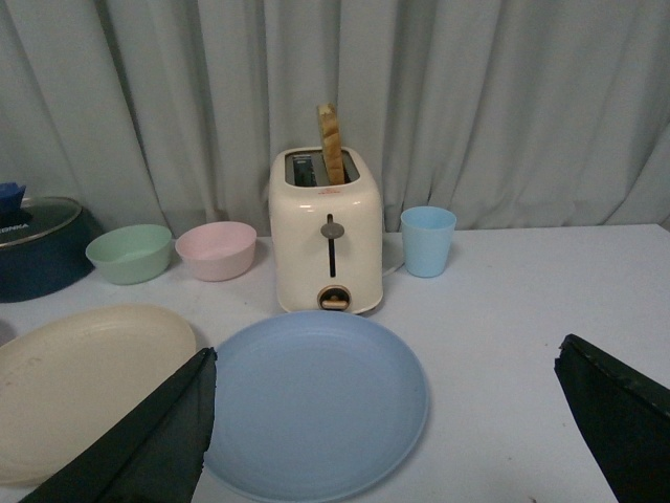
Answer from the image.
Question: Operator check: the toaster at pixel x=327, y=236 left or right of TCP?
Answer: left

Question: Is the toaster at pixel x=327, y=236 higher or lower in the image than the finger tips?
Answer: higher

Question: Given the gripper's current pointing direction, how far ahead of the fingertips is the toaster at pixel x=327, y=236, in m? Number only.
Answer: 0.311

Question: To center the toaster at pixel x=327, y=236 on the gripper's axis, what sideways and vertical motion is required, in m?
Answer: 0.018 left, then 0.130 down

